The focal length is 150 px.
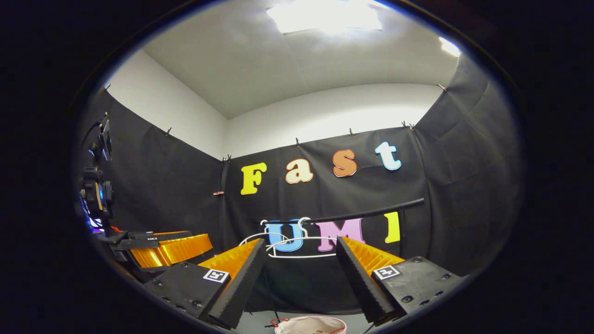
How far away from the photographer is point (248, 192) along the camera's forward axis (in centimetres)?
125.9

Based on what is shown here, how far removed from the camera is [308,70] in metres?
1.72

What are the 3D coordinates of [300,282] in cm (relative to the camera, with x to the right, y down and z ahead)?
(1.5, 98.2, 83.3)

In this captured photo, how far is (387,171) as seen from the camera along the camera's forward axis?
1006 millimetres

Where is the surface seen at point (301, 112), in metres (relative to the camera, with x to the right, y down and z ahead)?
(0.055, -0.947, 1.979)

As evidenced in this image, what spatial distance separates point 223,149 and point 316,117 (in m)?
1.50

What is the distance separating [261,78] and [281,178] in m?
1.76

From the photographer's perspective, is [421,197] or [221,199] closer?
[421,197]

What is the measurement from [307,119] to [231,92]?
4.451 ft

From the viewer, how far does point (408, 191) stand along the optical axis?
889mm

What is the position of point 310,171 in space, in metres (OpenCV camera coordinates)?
(0.102, 0.007, 1.191)

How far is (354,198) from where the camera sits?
1003 mm

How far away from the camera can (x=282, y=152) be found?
4.412 ft

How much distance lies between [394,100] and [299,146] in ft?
5.75

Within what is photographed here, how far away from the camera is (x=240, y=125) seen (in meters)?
2.22

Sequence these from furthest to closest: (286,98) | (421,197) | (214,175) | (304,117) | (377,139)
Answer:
(286,98) > (304,117) > (214,175) > (377,139) > (421,197)

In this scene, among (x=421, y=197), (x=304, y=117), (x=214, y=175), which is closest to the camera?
(x=421, y=197)

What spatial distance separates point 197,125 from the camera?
170.5 cm

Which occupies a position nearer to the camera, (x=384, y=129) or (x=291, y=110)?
(x=384, y=129)

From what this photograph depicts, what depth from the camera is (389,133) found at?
1132mm

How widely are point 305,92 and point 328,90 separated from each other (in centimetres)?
40.0

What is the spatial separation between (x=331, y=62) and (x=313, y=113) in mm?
993

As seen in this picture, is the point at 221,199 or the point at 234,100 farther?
the point at 234,100
